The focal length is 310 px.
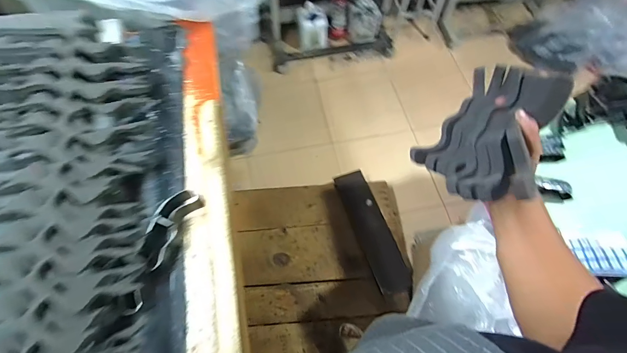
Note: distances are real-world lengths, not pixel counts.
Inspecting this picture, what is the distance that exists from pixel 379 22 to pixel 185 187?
191.6cm

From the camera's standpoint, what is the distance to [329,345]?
1225 mm

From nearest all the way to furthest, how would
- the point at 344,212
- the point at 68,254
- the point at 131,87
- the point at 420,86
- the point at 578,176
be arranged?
the point at 68,254 → the point at 131,87 → the point at 578,176 → the point at 344,212 → the point at 420,86

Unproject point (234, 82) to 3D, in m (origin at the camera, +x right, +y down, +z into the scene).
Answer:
(-0.301, -0.358, 1.170)

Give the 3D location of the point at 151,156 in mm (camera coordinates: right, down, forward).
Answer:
(-290, -36, 549)

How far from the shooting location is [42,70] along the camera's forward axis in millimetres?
598

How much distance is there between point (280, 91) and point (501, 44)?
1.64 m

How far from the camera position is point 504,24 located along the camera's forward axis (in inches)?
85.36

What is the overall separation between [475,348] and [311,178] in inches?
63.48

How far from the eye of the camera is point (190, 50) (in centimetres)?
72.2

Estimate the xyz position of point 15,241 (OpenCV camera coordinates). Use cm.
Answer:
(-43.5, 9.5, 44.8)

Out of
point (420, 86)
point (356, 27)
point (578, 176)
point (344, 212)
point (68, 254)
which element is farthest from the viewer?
point (356, 27)

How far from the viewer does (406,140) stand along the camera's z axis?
5.831ft

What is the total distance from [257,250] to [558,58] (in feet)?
7.36

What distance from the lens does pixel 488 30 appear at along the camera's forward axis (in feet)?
7.35

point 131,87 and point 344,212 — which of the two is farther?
point 344,212

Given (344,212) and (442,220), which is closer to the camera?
(344,212)

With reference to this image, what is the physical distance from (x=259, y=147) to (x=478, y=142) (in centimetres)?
157.4

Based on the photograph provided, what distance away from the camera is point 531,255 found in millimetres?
386

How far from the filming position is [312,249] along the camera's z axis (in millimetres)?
1430

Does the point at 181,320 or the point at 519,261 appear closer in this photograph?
the point at 519,261

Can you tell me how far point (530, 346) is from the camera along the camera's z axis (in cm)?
23.5

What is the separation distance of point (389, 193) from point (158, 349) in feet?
4.19
